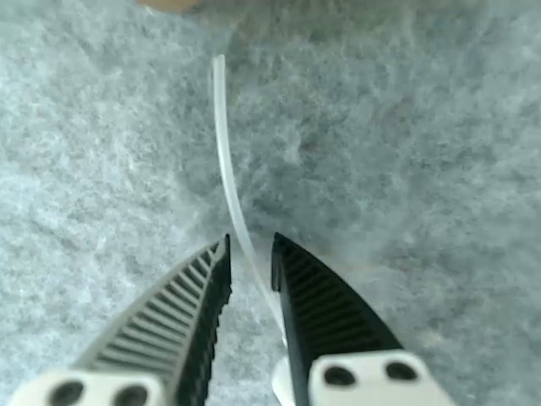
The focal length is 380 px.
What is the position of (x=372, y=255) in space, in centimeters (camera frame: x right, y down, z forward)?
(3.5, 1.7, 12.9)

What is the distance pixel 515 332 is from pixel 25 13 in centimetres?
19.2

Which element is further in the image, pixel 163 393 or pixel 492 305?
pixel 492 305

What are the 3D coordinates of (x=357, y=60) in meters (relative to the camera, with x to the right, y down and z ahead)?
(0.026, -0.043, 0.113)

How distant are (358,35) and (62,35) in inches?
3.49

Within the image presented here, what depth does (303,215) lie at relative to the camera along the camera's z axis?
0.13 m

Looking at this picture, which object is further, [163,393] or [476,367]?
[476,367]

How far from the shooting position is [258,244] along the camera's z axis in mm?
130

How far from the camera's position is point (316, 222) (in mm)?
127

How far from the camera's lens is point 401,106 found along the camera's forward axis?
0.381 feet

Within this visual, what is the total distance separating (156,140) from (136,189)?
0.02 meters

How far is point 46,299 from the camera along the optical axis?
140 mm

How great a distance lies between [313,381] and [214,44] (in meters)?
0.09

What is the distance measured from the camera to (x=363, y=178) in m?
0.12

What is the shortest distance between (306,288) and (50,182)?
9.2 cm

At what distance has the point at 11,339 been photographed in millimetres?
145

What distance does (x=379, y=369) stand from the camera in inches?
2.90

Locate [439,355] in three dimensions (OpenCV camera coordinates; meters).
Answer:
(0.062, 0.055, 0.140)

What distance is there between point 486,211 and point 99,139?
127 mm

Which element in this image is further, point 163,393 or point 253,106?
point 253,106

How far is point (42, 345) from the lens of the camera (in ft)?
0.48
